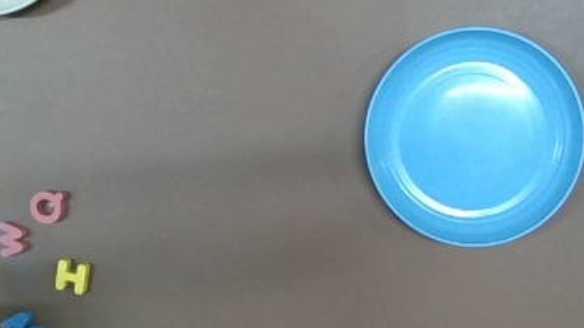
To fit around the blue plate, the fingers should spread 0.197 meters.
